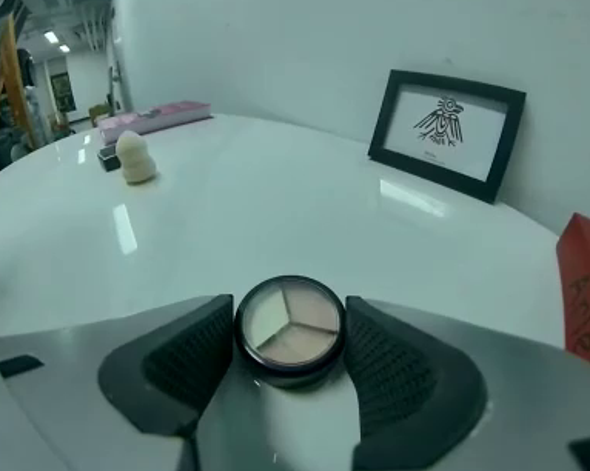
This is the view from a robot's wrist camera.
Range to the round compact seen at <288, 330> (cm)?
9.9cm
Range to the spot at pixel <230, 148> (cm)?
30.6cm
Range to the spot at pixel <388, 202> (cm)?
20.3cm
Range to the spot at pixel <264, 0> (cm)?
29.8cm
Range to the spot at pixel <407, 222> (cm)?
18.0cm
